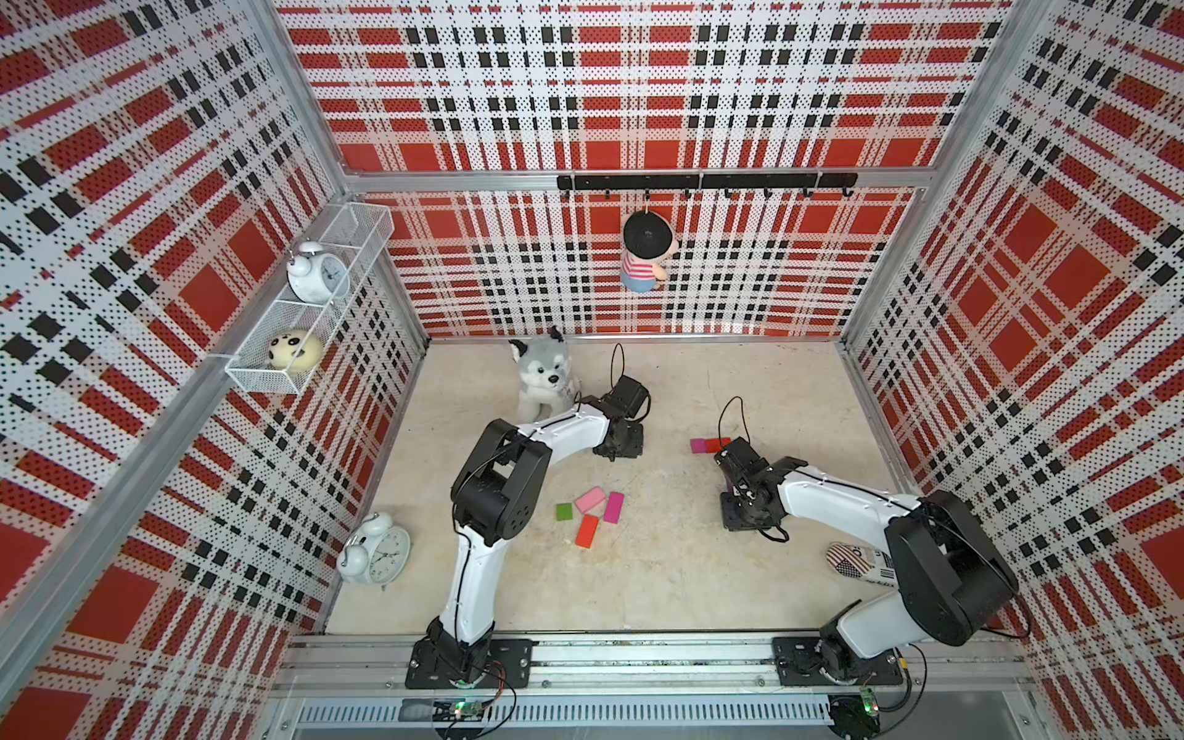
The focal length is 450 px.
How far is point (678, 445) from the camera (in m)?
1.03
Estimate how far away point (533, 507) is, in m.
0.59
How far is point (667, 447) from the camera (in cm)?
102.6
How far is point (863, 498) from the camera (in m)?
0.54
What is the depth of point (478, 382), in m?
1.15
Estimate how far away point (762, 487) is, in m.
0.66
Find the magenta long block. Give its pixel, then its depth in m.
(614, 506), 0.934 m
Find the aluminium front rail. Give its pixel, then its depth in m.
(732, 687), 0.733 m
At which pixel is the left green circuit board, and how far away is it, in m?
(465, 709), 0.704 m
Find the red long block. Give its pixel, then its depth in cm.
(589, 525), 90.1 cm
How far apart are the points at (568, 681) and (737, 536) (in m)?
0.40
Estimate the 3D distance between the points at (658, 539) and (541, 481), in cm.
41.3
